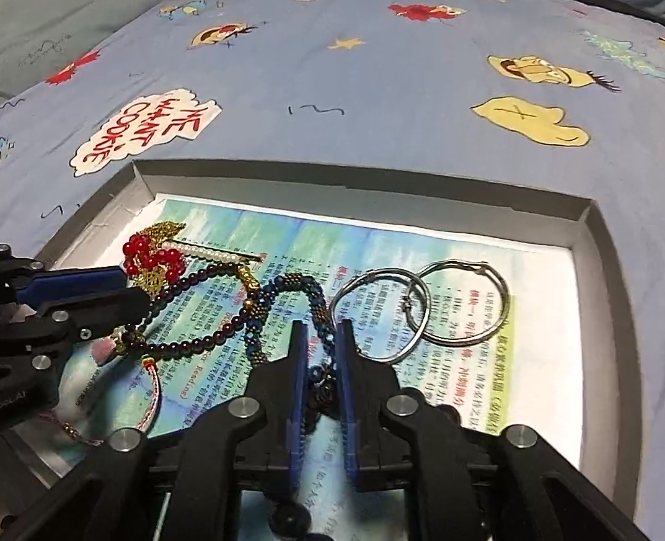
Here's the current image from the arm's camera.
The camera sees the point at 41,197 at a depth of 0.278 m.
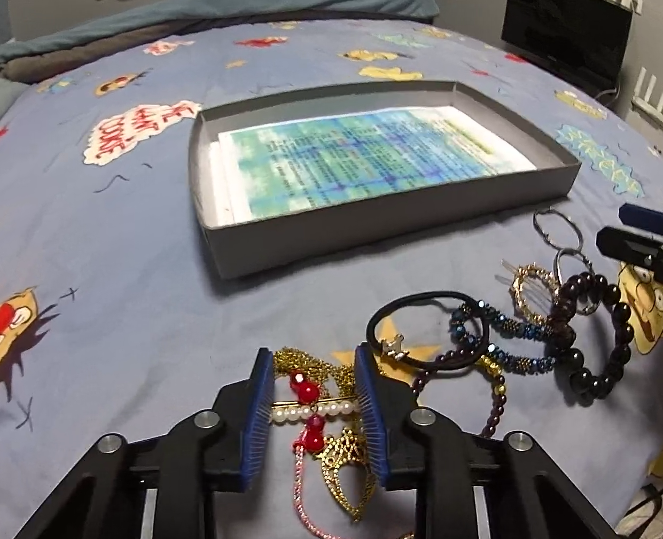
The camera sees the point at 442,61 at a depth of 0.532 m.
